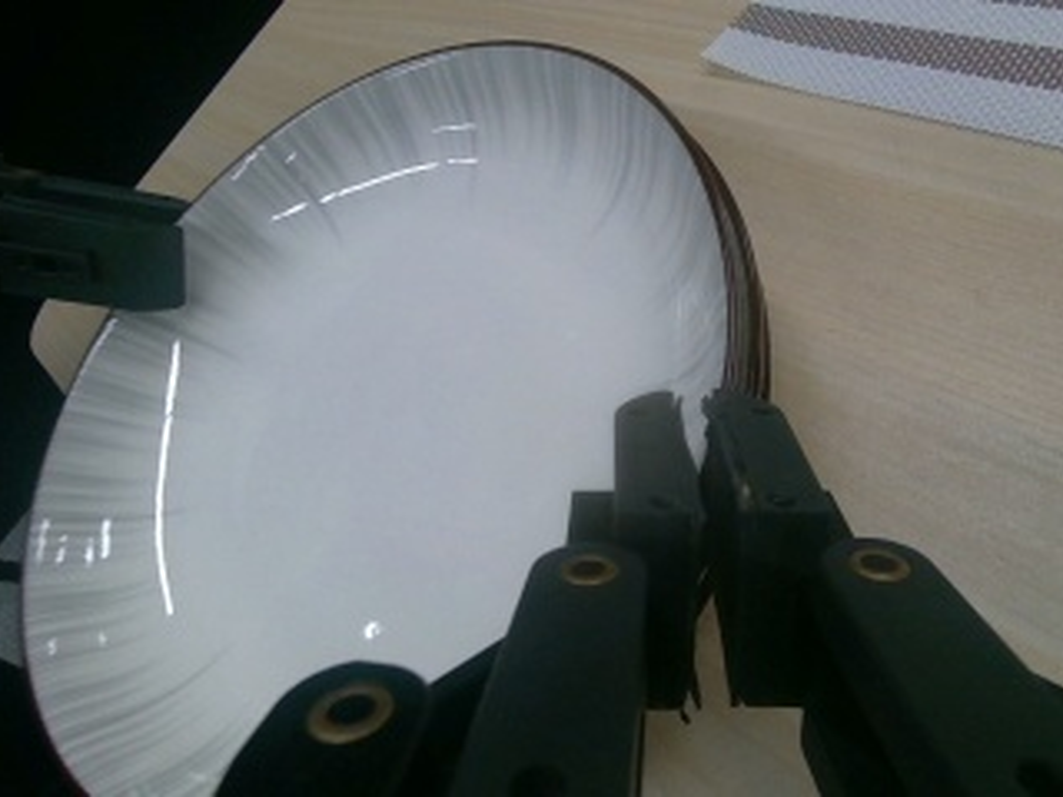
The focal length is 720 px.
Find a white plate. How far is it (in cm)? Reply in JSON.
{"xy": [470, 267], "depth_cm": 19.3}
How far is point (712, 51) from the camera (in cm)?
21.3
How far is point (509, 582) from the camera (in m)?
0.15
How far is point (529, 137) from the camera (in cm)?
18.6
